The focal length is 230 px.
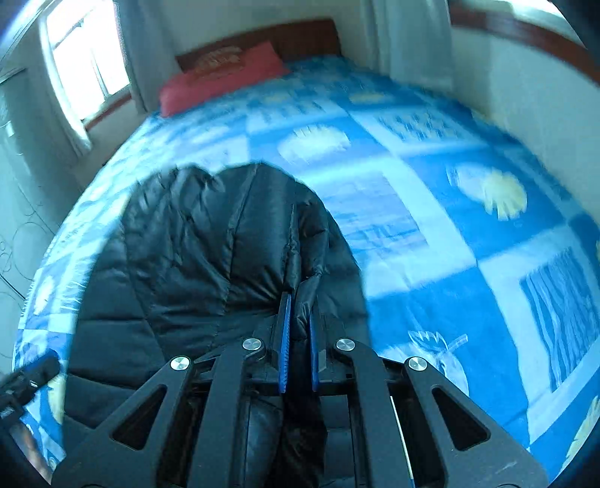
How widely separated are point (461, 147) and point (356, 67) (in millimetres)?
1007

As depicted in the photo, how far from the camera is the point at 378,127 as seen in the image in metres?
0.417

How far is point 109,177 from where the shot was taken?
64.2 centimetres

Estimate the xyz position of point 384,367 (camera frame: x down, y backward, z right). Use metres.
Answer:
(0.039, -0.062, 0.027)

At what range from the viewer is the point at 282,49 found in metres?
1.163

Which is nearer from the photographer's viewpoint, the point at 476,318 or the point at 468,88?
the point at 476,318

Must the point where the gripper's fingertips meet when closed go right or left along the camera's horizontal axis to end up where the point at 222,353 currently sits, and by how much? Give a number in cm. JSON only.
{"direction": "left", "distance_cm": 2.7}

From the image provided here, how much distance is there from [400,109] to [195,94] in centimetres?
114.4

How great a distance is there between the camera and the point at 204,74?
1.009 meters

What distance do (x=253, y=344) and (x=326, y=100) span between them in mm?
700

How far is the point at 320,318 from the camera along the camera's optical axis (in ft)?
0.306

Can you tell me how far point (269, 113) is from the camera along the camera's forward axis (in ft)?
1.929

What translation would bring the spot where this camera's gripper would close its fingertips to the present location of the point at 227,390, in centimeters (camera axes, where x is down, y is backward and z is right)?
(0.4, 7.8, -2.1)

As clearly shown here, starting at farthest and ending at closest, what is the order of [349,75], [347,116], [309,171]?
[349,75] > [347,116] > [309,171]

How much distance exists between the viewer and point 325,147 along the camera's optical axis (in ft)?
1.295

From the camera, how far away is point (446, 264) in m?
0.203

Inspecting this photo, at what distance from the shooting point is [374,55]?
0.646 m

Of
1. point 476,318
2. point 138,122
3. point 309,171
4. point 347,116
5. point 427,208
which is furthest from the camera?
point 138,122

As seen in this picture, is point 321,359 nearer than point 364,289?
Yes

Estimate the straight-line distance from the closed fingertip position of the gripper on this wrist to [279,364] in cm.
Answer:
6.1

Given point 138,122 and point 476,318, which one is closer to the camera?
point 476,318

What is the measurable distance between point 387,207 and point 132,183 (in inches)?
25.46

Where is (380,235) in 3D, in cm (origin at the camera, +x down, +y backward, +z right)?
(-0.9, -24.6, 8.8)

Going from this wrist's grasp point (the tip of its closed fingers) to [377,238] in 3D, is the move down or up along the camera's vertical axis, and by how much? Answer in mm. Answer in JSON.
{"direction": "up", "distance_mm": 43}

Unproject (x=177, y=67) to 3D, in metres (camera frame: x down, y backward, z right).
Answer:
(-1.285, -1.126, -0.895)

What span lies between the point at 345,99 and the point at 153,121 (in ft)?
4.227

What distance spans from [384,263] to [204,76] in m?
1.438
